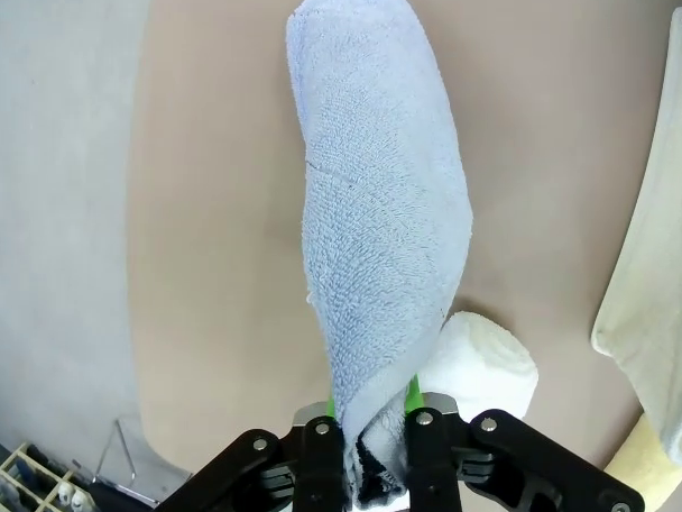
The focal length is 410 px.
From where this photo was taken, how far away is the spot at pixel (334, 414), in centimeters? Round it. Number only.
11
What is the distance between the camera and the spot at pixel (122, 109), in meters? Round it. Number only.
1.13
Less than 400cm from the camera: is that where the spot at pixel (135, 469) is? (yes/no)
yes
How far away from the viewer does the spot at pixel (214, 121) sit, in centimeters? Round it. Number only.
27
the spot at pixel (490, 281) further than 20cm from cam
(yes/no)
yes
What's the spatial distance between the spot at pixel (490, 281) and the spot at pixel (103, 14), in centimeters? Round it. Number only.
144
